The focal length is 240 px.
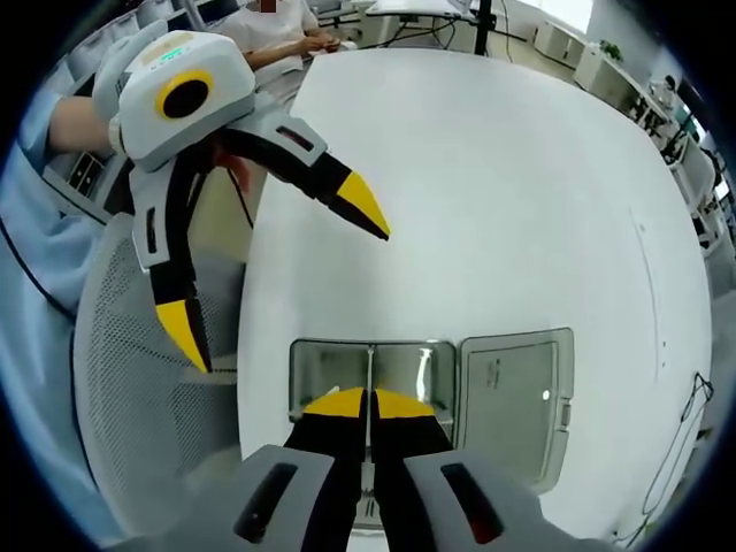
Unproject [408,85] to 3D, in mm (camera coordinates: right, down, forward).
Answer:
(67, -329, 308)

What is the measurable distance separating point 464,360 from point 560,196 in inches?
9.91

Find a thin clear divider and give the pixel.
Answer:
(368,366)

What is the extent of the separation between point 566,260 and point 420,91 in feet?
1.08

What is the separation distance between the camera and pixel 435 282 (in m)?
0.21

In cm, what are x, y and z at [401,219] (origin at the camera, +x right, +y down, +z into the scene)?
(3.3, -6.1, 23.3)

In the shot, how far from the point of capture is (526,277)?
8.02 inches

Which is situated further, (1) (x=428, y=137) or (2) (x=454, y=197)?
(1) (x=428, y=137)

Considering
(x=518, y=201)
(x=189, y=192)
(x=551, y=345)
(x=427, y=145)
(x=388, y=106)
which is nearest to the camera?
(x=189, y=192)

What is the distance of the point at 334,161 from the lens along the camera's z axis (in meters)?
0.14

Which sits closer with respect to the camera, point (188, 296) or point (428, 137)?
point (188, 296)

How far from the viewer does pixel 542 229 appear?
0.21 m

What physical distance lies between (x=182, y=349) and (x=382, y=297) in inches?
6.41

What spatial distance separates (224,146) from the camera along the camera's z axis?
0.12m

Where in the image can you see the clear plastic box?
(328,366)

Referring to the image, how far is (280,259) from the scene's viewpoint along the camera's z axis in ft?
0.77

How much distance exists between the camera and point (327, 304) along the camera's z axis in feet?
0.71

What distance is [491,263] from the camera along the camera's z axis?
0.21 meters

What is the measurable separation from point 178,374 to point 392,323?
0.787 ft
